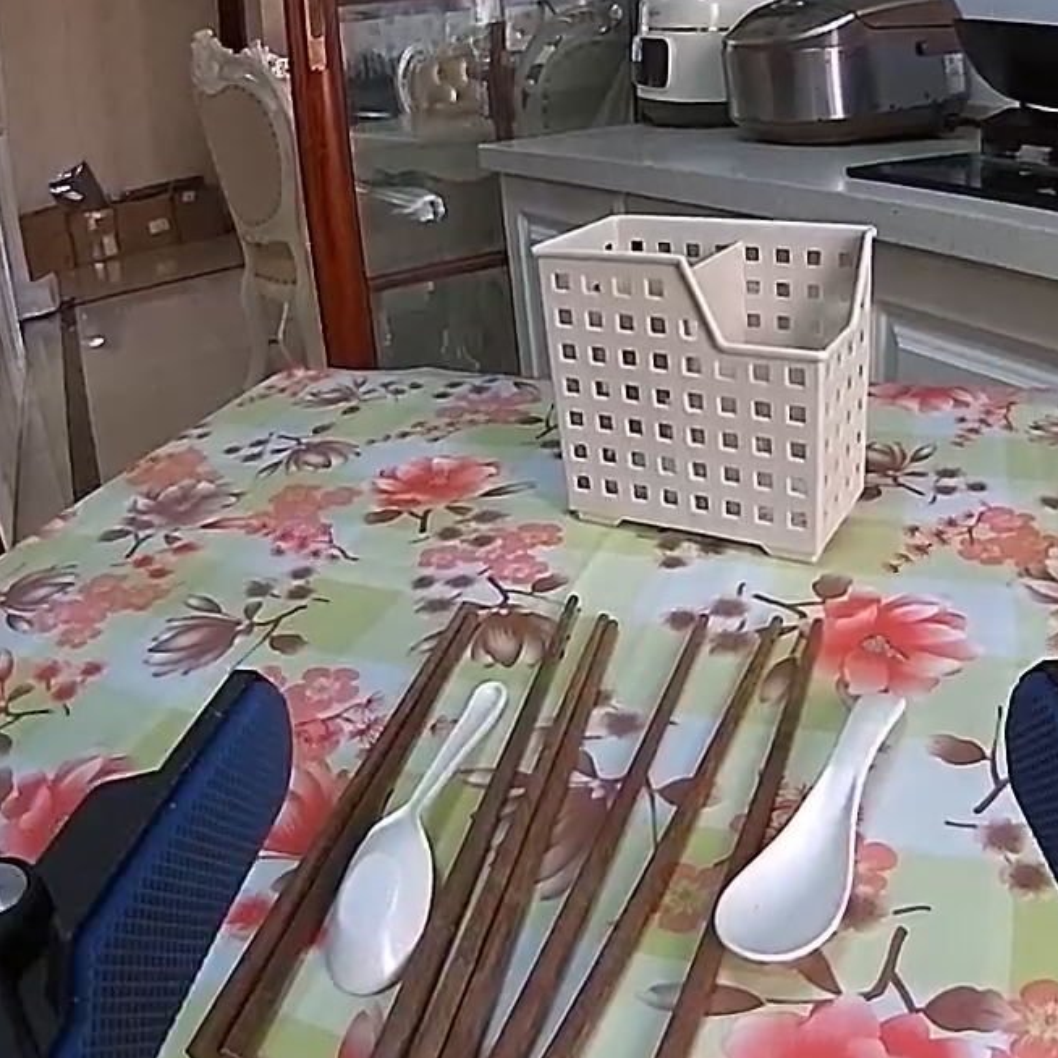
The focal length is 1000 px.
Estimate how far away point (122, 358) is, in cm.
348.9
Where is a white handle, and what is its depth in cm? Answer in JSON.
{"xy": [486, 704], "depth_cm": 38.5}
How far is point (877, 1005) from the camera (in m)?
0.243
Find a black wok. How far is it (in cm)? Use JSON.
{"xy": [1034, 62], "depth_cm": 91.0}
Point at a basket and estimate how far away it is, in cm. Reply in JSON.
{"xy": [702, 347], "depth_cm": 45.4}
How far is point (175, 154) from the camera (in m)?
5.502
